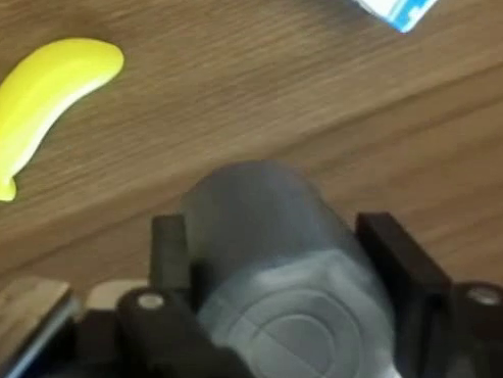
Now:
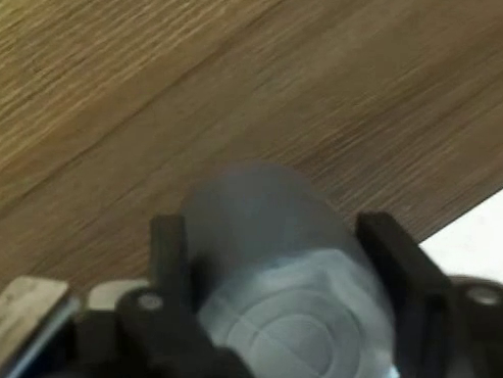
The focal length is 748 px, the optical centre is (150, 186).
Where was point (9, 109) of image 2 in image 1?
[69, 180]
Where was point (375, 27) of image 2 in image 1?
[381, 172]
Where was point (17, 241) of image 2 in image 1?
[49, 281]
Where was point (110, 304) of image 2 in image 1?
on the gripper
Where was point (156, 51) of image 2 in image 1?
[199, 157]
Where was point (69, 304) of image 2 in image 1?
on the gripper
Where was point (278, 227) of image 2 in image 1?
on the gripper
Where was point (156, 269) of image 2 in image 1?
on the gripper
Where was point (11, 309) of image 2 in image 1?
on the gripper
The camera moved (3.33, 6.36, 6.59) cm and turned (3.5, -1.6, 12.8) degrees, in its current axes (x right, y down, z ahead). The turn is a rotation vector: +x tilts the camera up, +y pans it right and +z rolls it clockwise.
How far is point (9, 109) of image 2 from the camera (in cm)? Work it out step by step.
Match in image 1: (69, 180)
Lens distortion: small
Without the rotation = (69, 180) rotated by (-3.5, 1.6, -12.8) degrees = (96, 241)
Parallax in y = 241 − 109 = 132 px
Pixels from centre = 241 − 186 = 55 px
Depth = (focal length × move down − pixels from centre × move ahead) ÷ parallax = (748 × 6.36 − 55 × 6.59) ÷ 132 = (4757.28 − 362.45) ÷ 132 = 4394.83 ÷ 132 = 33.3 cm
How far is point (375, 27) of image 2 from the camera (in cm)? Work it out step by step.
Match in image 1: (381, 172)
Lens distortion: small
Without the rotation = (381, 172) rotated by (-3.5, 1.6, -12.8) degrees = (400, 164)
Parallax in y = 164 − 27 = 137 px
Pixels from centre = 164 − 186 = -22 px
Depth = (focal length × move down − pixels from centre × move ahead) ÷ parallax = (748 × 6.36 − (-22) × 6.59) ÷ 137 = (4757.28 − (-144.98)) ÷ 137 = 4902.26 ÷ 137 = 35.8 cm
